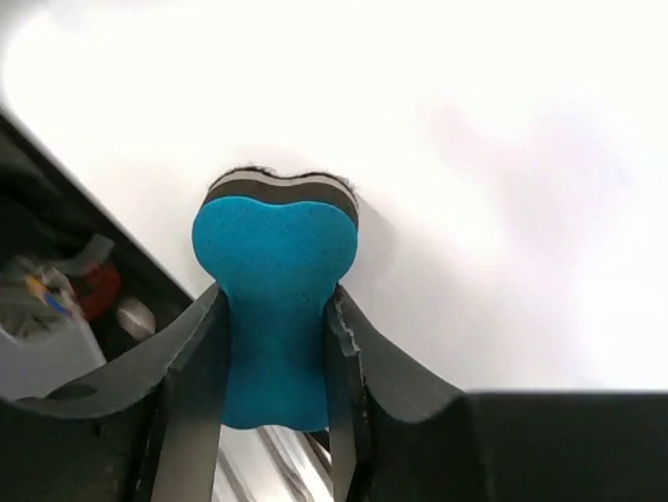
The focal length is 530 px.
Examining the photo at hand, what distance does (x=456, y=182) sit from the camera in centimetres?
27.7

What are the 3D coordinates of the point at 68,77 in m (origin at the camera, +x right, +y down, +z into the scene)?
(-0.199, -0.130, 0.379)

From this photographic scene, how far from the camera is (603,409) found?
0.035 meters

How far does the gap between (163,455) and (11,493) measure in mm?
31

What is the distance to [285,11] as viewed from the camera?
1.079ft

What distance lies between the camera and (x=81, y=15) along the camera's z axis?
0.388 meters

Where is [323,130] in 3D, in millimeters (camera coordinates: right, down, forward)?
(-7, -70, 306)

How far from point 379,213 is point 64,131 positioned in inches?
9.66

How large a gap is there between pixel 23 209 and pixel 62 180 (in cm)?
3.2

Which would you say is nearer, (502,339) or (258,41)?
(502,339)

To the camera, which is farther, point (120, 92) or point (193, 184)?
point (120, 92)

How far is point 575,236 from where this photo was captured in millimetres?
256

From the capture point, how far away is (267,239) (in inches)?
4.72

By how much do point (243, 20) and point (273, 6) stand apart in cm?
2.2

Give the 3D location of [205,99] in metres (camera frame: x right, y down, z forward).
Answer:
(-0.083, -0.099, 0.336)

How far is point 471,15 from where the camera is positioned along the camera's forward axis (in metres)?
0.291

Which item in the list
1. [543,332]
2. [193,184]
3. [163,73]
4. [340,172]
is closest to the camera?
[543,332]

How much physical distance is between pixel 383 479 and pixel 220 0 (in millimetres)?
358

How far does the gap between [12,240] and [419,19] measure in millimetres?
249

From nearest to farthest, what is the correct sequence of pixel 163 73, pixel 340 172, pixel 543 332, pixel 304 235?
pixel 304 235 < pixel 543 332 < pixel 340 172 < pixel 163 73

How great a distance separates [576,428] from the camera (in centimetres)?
3.5

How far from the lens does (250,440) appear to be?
28.7 centimetres
